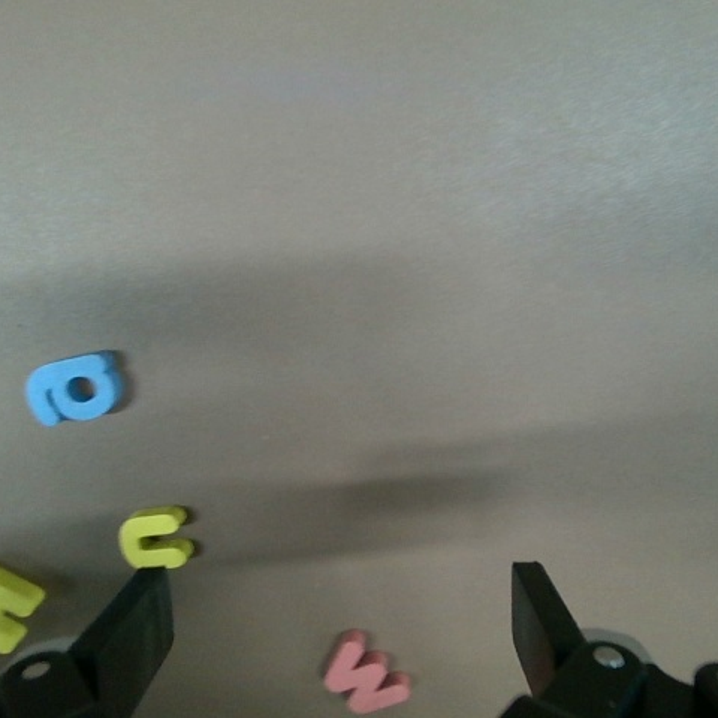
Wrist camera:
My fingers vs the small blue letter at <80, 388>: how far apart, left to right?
0.101 meters left

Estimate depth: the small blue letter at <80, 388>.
0.216 meters

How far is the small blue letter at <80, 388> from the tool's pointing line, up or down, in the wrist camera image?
0.043 meters up

